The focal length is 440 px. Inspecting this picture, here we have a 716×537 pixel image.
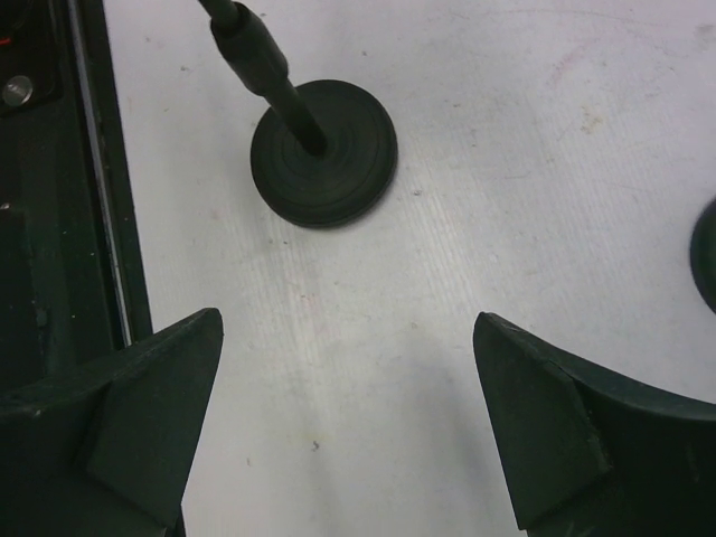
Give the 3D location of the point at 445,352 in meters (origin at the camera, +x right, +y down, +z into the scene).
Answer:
(0.060, 0.057, 0.294)

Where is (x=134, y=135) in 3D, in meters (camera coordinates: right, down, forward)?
(-0.187, -0.111, 0.369)

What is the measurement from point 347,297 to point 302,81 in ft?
0.58

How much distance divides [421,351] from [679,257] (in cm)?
17.5

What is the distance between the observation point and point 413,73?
333mm

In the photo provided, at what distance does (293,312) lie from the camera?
12.51 inches

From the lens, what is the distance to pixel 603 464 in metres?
0.07

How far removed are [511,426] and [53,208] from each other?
40.3cm

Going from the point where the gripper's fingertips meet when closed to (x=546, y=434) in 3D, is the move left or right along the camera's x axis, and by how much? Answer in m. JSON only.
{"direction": "right", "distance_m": 0.044}

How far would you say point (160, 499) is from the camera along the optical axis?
10.3cm

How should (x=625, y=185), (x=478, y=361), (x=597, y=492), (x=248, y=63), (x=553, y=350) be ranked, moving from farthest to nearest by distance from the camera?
1. (x=625, y=185)
2. (x=248, y=63)
3. (x=478, y=361)
4. (x=553, y=350)
5. (x=597, y=492)

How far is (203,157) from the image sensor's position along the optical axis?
0.35m

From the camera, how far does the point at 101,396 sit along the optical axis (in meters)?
0.08

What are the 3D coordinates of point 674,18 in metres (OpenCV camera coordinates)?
(0.222, -0.173, 0.304)

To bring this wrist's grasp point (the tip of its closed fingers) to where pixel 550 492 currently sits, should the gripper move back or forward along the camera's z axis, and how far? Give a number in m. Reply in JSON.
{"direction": "back", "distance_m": 0.058}

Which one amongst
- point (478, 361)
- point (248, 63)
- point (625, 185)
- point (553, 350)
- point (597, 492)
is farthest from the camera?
point (625, 185)

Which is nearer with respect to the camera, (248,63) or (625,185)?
(248,63)

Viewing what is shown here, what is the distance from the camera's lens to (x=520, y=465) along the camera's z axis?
0.11 m

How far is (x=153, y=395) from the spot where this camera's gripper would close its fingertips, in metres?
0.07

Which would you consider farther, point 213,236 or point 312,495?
point 213,236

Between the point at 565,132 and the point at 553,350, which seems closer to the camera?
the point at 553,350

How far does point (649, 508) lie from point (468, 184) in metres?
0.27

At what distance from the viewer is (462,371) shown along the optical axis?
290mm

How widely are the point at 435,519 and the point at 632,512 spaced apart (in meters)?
0.24

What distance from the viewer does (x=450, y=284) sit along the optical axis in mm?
301

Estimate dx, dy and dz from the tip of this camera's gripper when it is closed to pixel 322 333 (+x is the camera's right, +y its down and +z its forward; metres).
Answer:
(-0.020, 0.029, 0.162)

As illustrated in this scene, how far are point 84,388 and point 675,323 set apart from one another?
315mm
